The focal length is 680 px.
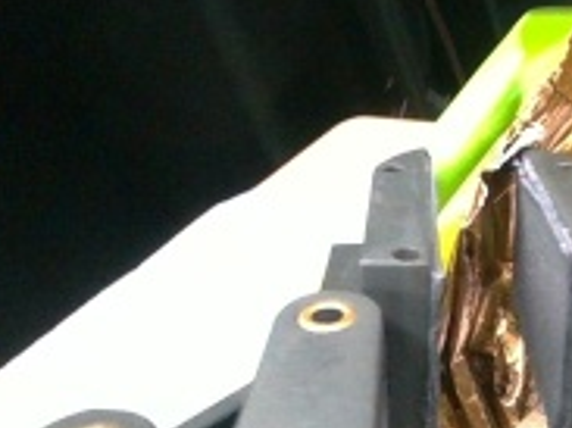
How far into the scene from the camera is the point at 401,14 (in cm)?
142.1

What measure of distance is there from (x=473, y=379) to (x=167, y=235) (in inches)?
49.34

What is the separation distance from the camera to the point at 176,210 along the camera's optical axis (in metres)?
1.333

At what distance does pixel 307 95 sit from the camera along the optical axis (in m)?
1.445

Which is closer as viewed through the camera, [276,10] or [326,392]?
[326,392]

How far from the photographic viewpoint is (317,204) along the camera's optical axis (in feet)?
1.635

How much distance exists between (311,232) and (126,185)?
85.5 centimetres

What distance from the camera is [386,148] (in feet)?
1.759

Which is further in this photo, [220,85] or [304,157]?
[220,85]

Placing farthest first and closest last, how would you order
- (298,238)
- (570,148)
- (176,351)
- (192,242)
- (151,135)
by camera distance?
1. (151,135)
2. (192,242)
3. (298,238)
4. (176,351)
5. (570,148)

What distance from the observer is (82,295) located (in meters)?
1.265

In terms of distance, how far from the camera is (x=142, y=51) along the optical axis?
1241 millimetres

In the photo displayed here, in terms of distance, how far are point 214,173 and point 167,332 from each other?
0.941 m

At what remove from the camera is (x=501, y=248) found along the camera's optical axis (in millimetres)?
107

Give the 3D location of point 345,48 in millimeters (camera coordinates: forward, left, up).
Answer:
(1476, -133, 365)

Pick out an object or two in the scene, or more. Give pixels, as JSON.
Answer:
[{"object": "green bag", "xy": [492, 92]}]

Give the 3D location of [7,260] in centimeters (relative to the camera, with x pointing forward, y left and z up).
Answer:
(118.6, 43.0, -7.1)

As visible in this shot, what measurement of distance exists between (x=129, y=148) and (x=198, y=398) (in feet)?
3.079
